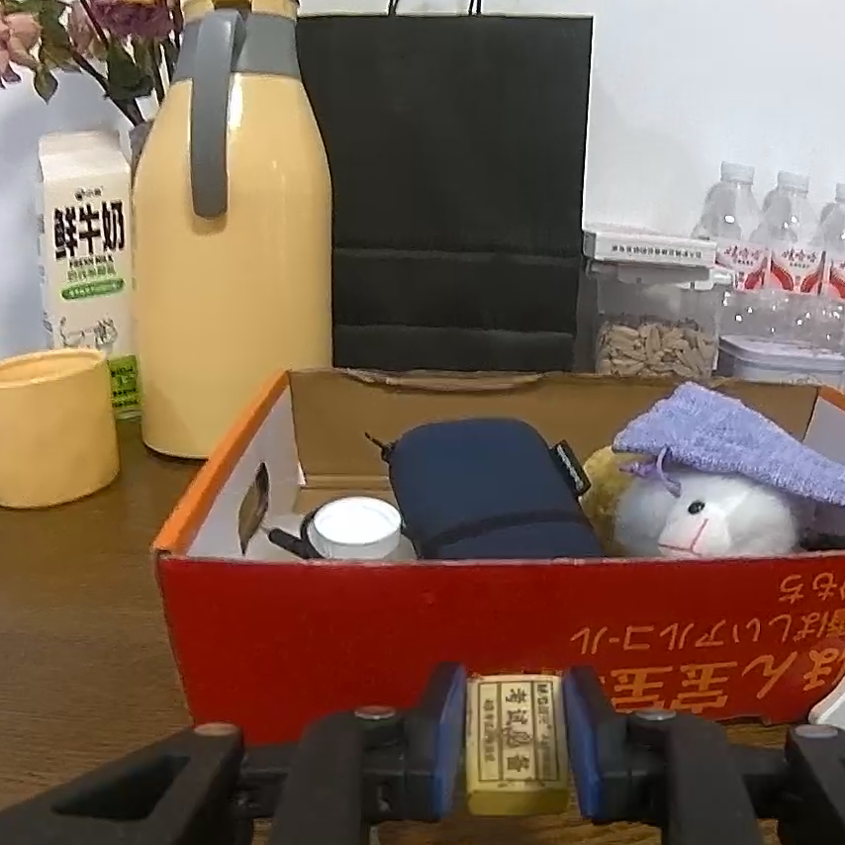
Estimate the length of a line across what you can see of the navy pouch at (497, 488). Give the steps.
Actual size ≈ 7.5 cm
Edge pixels: (393, 491), (584, 487)
Apparent size = sqrt((584 - 393)^2 + (491 - 487)^2) = 191 px
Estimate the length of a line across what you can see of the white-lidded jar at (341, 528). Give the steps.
Actual size ≈ 3.5 cm
Edge pixels: (303, 527), (401, 530)
Apparent size = sqrt((401 - 303)^2 + (530 - 527)^2) = 98 px
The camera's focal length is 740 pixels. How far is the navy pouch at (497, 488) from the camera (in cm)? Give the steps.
Distance from the camera = focal length * actual size / apparent size = 740 * 7.5 / 191 = 29.1 cm
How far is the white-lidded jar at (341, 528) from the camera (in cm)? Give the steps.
Distance from the camera = focal length * actual size / apparent size = 740 * 3.5 / 98 = 26.4 cm
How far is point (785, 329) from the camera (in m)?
0.664
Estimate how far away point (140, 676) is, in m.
0.244
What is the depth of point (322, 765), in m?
0.083
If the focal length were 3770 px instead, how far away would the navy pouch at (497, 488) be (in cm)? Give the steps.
Distance from the camera = focal length * actual size / apparent size = 3770 * 7.5 / 191 = 148.0 cm
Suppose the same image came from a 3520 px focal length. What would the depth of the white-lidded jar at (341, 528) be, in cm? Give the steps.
Distance from the camera = focal length * actual size / apparent size = 3520 * 3.5 / 98 = 125.7 cm
